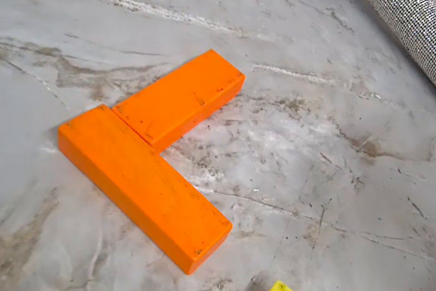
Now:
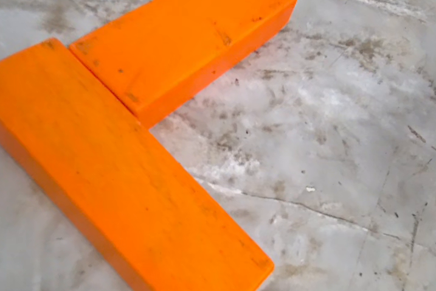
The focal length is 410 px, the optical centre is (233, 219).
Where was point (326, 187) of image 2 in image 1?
[265, 189]
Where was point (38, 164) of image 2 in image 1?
[101, 172]
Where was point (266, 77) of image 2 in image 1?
[227, 124]
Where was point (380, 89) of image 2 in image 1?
[302, 130]
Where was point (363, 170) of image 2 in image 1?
[289, 179]
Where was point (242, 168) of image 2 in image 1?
[213, 177]
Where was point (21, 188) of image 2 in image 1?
[87, 187]
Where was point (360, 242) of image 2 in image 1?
[287, 220]
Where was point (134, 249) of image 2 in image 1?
[155, 214]
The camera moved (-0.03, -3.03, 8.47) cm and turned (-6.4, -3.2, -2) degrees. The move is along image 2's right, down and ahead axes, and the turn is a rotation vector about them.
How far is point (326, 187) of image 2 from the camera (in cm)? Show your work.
Match in image 1: (265, 189)
Lens distortion: small
Corrected for the turn = (265, 189) rotated by (6.4, 3.2, 2) degrees = (291, 144)
Disparity in y = 144 - 187 = -43 px
Pixels from centre = 144 - 219 = -75 px
Depth = (focal length × move down - pixels from centre × move ahead) / disparity = (410 × (-3.03) - (-75) × 8.47) / (-43) = (-1242.3 - (-635.25)) / (-43) = -607.05 / (-43) = 14.1 cm
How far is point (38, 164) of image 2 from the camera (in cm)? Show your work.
Match in image 1: (101, 172)
Lens distortion: small
Corrected for the turn = (101, 172) rotated by (6.4, 3.2, 2) degrees = (126, 122)
Disparity in x = 126 - 38 = 88 px
Pixels from centre = 126 - 233 = -107 px
Depth = (focal length × move right - pixels from centre × move ahead) / disparity = (410 × (-0.03) - (-107) × 8.47) / 88 = (-12.3 - (-906.29)) / 88 = 893.99 / 88 = 10.2 cm
